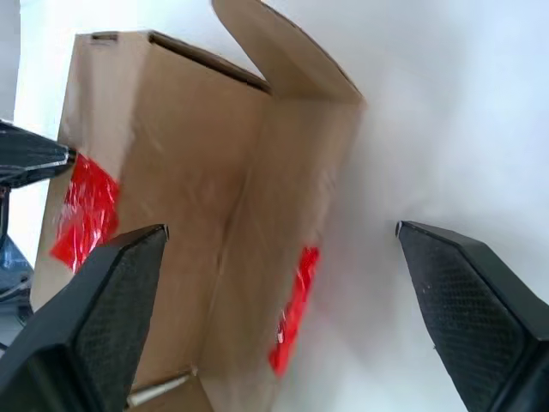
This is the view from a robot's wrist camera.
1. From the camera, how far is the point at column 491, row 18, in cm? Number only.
8.9
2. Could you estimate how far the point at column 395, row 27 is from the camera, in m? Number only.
0.104
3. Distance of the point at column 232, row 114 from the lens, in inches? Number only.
4.8
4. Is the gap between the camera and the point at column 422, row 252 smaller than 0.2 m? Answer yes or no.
Yes
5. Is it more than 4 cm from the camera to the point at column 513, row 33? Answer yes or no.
Yes
